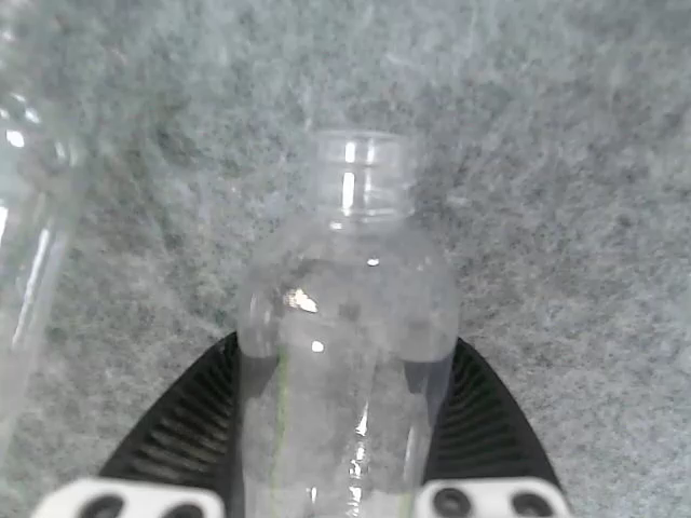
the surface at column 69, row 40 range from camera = 10.7 centimeters
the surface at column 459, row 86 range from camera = 11.5 centimeters
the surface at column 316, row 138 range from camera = 11.8 centimeters
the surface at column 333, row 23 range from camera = 10.9 centimeters
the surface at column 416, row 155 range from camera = 12.0 centimeters
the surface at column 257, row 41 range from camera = 11.0 centimeters
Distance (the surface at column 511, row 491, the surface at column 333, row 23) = 10.0 centimeters
